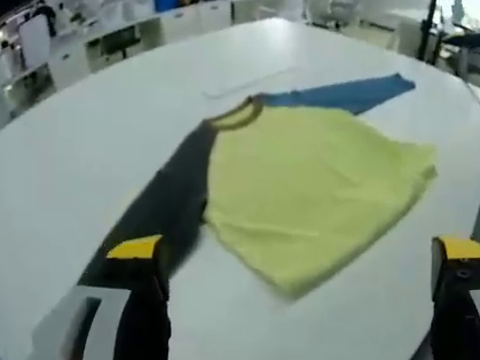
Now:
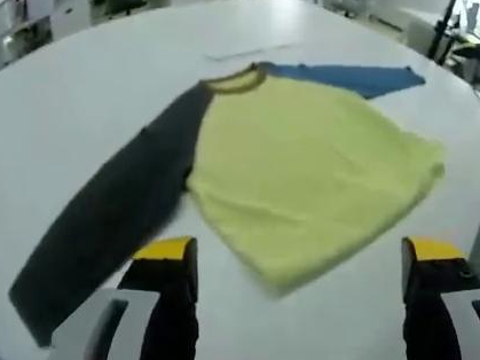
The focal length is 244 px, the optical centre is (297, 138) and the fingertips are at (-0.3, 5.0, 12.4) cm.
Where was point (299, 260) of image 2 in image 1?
[305, 270]
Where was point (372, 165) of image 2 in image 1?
[366, 178]
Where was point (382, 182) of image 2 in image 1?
[374, 193]
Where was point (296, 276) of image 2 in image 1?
[303, 284]
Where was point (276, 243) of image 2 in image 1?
[284, 258]
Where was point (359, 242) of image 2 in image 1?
[355, 250]
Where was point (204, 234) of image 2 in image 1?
[223, 257]
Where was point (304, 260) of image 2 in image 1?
[309, 270]
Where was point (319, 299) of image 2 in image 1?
[325, 302]
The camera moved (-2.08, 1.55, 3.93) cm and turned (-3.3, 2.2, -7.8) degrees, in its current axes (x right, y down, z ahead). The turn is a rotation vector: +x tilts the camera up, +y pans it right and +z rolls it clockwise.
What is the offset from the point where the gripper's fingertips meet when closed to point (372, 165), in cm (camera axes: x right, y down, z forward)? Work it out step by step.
In image 1: (366, 178)
Lens distortion: small
Without the rotation = (366, 178) rotated by (3.3, -2.2, 7.8) degrees = (350, 172)
Shift in x = 350 - 372 = -22 px
Pixels from centre = 350 - 297 = 53 px
Depth = (focal length * move right - pixels from centre * move ahead) / shift = (244 * (-2.08) - 53 * 3.93) / (-22) = (-507.52 - 208.29) / (-22) = -715.81 / (-22) = 32.5 cm
Right of the camera: about 10.4 cm
Down from the camera: about 3.8 cm
From the fingertips = (right, down, depth) - fingertips = (10.4, 3.8, 32.5) - (-0.3, 5.0, 12.4) = (10.7, -1.2, 20.1) cm
Between the fingers? no
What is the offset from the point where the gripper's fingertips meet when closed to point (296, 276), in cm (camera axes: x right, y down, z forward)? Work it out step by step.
In image 1: (303, 284)
Lens distortion: too large to triangulate
Depth by eye: about 19.5 cm
Right of the camera: about -0.1 cm
Down from the camera: about 12.5 cm
From the fingertips = (right, down, depth) - fingertips = (-0.1, 12.5, 19.5) - (-0.3, 5.0, 12.4) = (0.2, 7.5, 7.1) cm
Between the fingers? no
